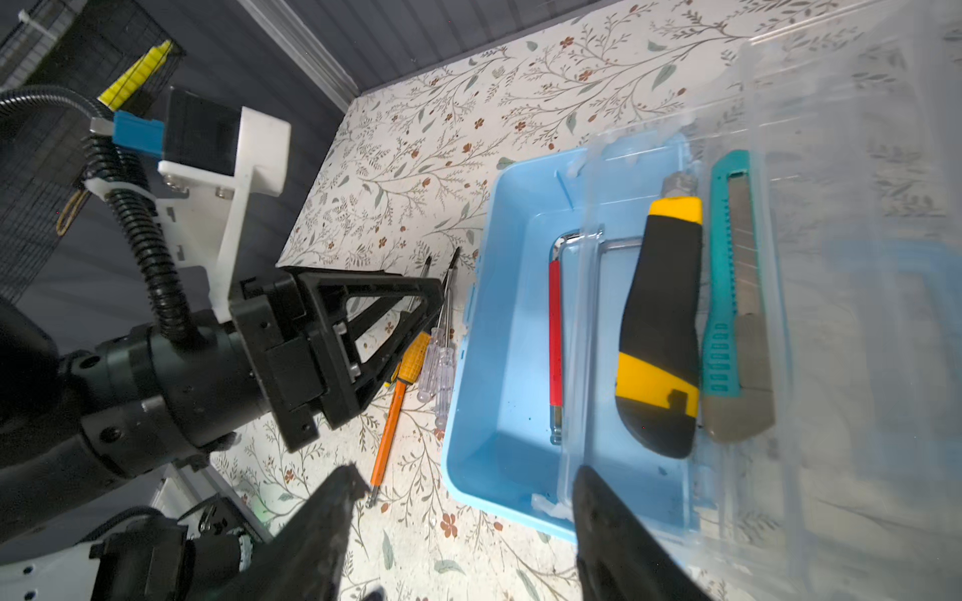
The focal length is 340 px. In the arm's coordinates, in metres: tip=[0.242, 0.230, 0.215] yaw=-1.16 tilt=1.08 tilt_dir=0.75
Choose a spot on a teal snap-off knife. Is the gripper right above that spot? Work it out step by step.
Teal snap-off knife: pixel (734, 291)
Where the gripper would land: (607, 491)
Error right in the picture ≈ 0.100 m
Error up in the picture ≈ 0.084 m
Picture right, in the arm's axes = (cos(yaw), sin(yaw)) = (cos(-1.16), sin(-1.16)) = (0.399, -0.917)
Picture up, in the arm's axes = (-sin(yaw), cos(yaw)) = (0.917, 0.399)
Move = error right * picture right + error up * picture up = 0.100 * (0.399, -0.917) + 0.084 * (0.917, 0.399) = (0.117, -0.058) m
New position = tip + move = (0.242, 0.230) + (0.117, -0.058) = (0.359, 0.172) m
Distance to move = sqrt(0.117^2 + (-0.058)^2) = 0.131 m
Lined up (within 0.02 m)? 0.131 >= 0.02, so no
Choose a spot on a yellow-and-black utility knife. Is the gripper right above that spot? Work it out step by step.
Yellow-and-black utility knife: pixel (662, 322)
Where the gripper would land: (607, 491)
Error right in the picture ≈ 0.063 m
Error up in the picture ≈ 0.074 m
Picture right, in the arm's axes = (cos(yaw), sin(yaw)) = (cos(-1.16), sin(-1.16)) = (0.399, -0.917)
Picture up, in the arm's axes = (-sin(yaw), cos(yaw)) = (0.917, 0.399)
Move = error right * picture right + error up * picture up = 0.063 * (0.399, -0.917) + 0.074 * (0.917, 0.399) = (0.093, -0.028) m
New position = tip + move = (0.242, 0.230) + (0.093, -0.028) = (0.335, 0.202) m
Distance to move = sqrt(0.093^2 + (-0.028)^2) = 0.097 m
Lined up (within 0.02 m)? 0.097 >= 0.02, so no
